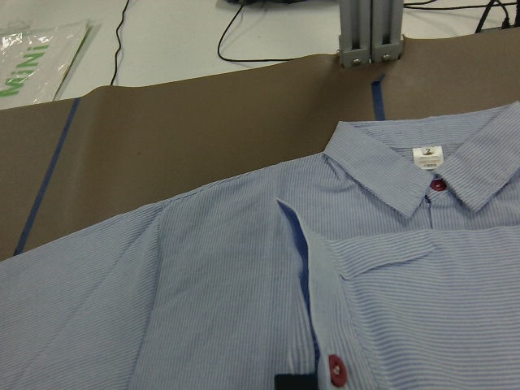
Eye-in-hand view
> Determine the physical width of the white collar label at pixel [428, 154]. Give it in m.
around 0.027 metres
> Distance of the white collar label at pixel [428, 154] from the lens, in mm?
around 355 millimetres
